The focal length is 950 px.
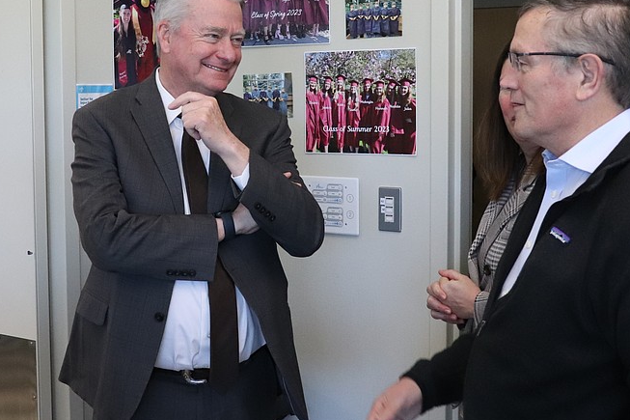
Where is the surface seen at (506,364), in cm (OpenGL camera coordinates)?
(30, -25, -156)

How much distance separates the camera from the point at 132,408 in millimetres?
2133

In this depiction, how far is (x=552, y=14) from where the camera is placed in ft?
5.23

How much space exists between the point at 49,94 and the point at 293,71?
79 cm

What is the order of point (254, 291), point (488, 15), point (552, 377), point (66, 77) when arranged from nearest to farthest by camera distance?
point (552, 377) → point (254, 291) → point (66, 77) → point (488, 15)

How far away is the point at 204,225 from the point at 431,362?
0.57m

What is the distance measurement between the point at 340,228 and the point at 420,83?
516 millimetres

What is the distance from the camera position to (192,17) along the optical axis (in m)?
2.22

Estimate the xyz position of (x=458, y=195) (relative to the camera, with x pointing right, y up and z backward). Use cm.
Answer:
(42, 4, -282)

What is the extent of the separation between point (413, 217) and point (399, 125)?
0.91ft

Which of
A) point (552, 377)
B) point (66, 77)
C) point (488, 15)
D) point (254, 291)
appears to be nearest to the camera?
point (552, 377)

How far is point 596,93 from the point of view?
1556 mm

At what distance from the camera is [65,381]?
2.32 metres

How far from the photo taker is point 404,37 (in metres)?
2.82

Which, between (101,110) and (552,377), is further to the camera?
(101,110)

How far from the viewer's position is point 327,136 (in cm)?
299

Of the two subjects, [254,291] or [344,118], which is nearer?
[254,291]

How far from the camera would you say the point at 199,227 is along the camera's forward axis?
2.08 m

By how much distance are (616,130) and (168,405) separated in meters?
1.19

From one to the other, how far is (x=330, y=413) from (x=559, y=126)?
1714 mm

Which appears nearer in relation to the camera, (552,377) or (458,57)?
(552,377)

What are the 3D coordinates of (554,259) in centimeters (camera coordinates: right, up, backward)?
(37, -7, -150)

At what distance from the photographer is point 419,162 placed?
2.84 m
